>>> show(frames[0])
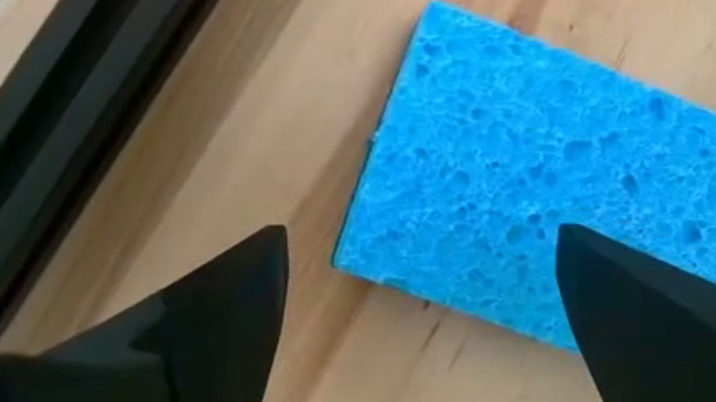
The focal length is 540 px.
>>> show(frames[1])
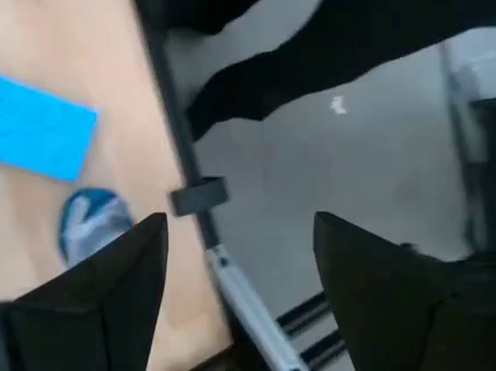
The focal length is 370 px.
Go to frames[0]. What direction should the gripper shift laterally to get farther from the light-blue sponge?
Left

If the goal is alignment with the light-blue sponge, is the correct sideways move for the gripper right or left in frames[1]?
Left

